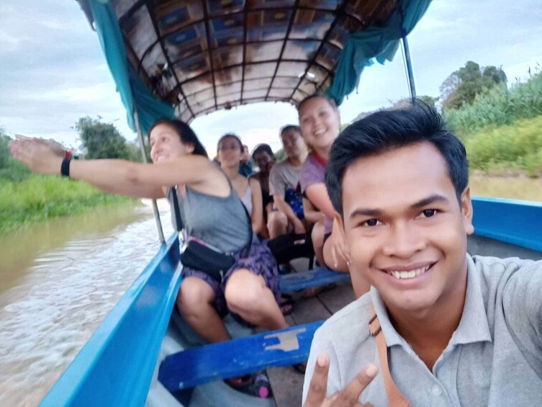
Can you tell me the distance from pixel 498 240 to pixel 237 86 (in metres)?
3.42

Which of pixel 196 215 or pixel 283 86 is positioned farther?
pixel 283 86

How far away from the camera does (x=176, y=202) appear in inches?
82.5

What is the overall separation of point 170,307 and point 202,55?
2474 millimetres

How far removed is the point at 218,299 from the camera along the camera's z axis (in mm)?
1857

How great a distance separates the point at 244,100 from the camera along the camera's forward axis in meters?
5.27

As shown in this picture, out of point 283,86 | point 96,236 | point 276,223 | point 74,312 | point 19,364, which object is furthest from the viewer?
point 96,236

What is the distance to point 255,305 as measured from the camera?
66.5 inches

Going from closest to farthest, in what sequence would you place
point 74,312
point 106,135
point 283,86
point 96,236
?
point 283,86, point 74,312, point 106,135, point 96,236

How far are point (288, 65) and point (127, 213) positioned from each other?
18.9 meters

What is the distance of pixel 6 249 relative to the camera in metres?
14.9

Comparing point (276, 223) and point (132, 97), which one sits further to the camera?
point (276, 223)

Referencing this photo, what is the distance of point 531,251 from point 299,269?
1941 mm

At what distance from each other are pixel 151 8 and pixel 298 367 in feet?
7.16

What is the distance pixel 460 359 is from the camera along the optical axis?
755 millimetres

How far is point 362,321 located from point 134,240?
13599mm

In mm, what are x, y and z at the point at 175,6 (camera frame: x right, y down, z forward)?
(-611, -1254, 2457)

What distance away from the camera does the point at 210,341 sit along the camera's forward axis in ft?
6.12

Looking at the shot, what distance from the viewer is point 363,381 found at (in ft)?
2.26

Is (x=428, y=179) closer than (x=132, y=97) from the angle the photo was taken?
Yes

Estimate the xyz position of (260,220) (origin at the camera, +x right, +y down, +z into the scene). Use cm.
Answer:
(-8, 13, 291)

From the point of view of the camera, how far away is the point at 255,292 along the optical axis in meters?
1.69

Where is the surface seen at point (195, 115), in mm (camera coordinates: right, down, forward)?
(-1073, -1246, 5463)
